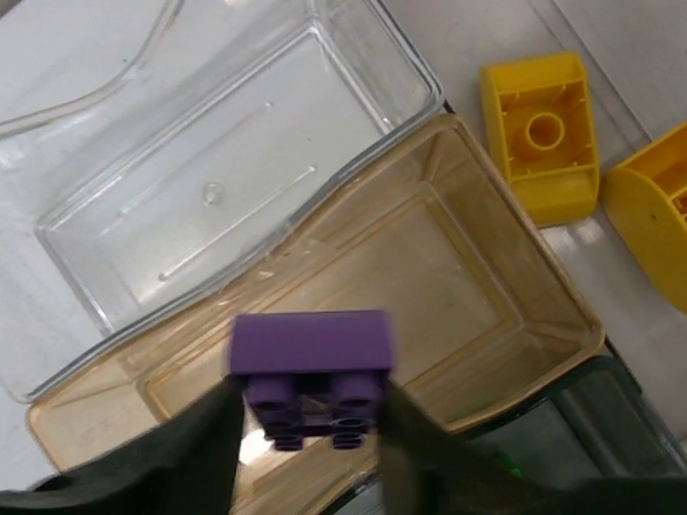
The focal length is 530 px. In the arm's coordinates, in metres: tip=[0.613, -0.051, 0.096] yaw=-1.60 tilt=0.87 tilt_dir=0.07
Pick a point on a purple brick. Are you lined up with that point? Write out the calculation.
Purple brick: pixel (312, 344)
Where the gripper would land if it went straight down: (308, 389)
Gap right in the picture ~ 0.005 m
Gap up in the picture ~ 0.014 m
Picture right, in the arm's axes = (cos(yaw), sin(yaw)) = (cos(-1.60), sin(-1.60)) = (-0.029, -1.000)
Picture up, in the arm's axes = (-sin(yaw), cos(yaw)) = (1.000, -0.029)
Move = gap right * picture right + gap up * picture up = 0.005 * (-0.029, -1.000) + 0.014 * (1.000, -0.029) = (0.014, -0.005) m
Goal = tip + move = (0.613, -0.051) + (0.014, -0.005) = (0.627, -0.056) m
Distance to move = sqrt(0.014**2 + (-0.005)**2) = 0.015 m
Lined up (within 0.02 m)? 0.015 < 0.02, so yes
